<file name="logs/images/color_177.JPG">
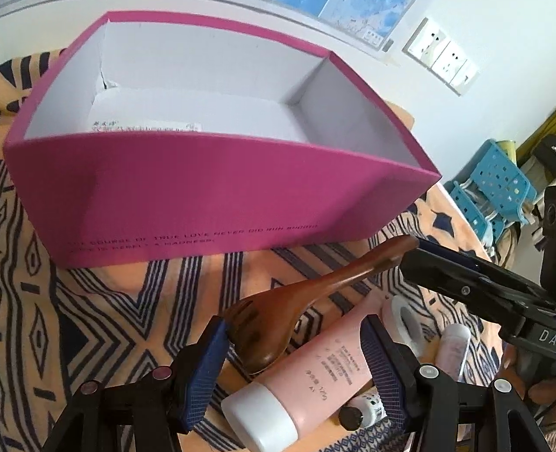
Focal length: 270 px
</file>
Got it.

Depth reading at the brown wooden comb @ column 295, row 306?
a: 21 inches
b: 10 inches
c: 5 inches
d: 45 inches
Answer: c
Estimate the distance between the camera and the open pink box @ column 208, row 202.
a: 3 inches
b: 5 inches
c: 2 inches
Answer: b
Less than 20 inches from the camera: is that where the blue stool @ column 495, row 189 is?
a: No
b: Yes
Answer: a
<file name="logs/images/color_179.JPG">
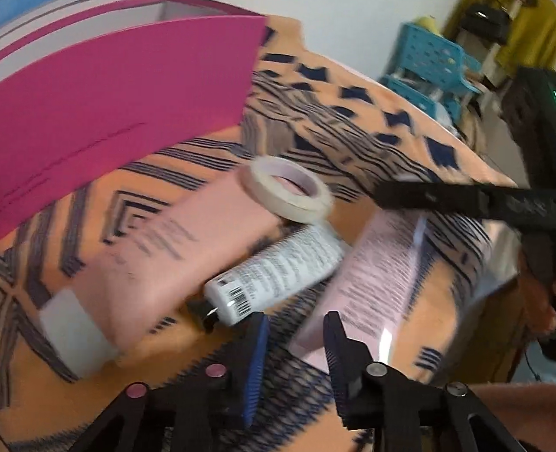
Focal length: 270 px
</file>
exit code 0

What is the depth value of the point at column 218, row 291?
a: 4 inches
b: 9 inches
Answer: a
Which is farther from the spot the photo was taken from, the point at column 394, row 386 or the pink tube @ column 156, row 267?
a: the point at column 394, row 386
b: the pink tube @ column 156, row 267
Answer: b
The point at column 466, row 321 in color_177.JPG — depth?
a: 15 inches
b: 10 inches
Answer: b
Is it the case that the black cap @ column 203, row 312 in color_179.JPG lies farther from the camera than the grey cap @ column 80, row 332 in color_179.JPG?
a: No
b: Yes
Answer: b
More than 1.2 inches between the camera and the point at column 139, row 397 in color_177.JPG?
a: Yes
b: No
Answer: a
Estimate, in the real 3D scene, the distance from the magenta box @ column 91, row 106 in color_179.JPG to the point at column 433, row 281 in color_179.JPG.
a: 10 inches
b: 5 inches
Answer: a
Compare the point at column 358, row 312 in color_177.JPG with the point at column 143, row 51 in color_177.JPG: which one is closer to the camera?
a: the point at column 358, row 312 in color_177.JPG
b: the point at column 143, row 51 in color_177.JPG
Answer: a
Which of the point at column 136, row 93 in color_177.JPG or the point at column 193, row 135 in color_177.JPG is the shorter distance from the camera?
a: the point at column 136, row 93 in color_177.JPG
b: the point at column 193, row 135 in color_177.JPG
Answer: b
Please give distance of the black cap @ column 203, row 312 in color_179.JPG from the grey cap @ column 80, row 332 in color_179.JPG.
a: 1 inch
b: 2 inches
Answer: b
